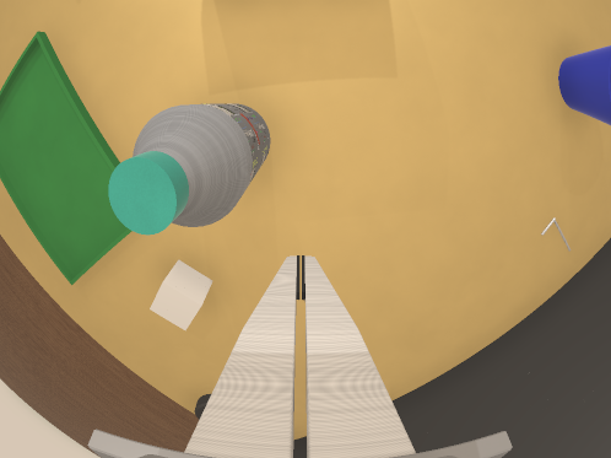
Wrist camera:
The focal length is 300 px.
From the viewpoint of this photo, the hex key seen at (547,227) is 272mm away.
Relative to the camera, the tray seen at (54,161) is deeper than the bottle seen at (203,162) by 118mm.
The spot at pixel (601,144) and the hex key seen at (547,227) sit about 139mm from each other.
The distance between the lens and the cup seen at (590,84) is 159mm.
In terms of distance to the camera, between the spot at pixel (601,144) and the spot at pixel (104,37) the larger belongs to the spot at pixel (601,144).
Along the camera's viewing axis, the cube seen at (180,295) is 253mm out.
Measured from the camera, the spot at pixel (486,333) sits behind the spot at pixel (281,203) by 74mm.
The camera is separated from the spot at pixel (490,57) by 206mm.
